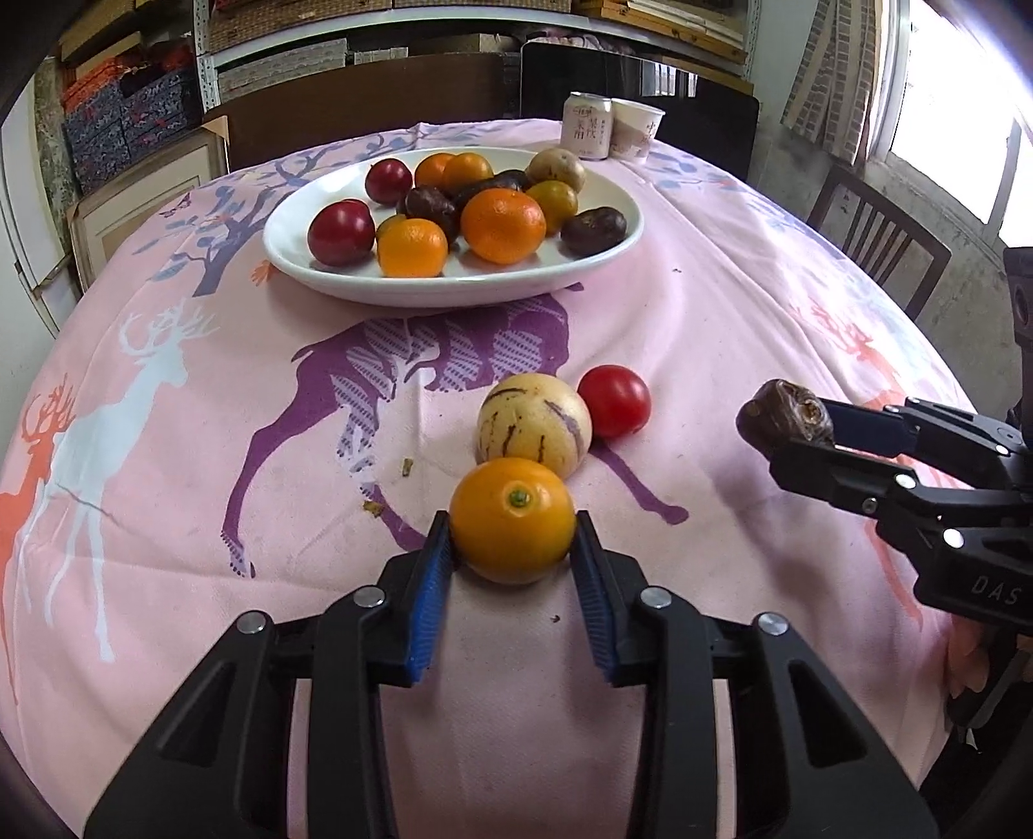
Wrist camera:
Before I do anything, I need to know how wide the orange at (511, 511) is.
about 0.034 metres
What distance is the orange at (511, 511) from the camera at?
about 0.097 metres
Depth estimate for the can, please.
about 0.387 metres
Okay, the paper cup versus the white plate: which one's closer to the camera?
the white plate
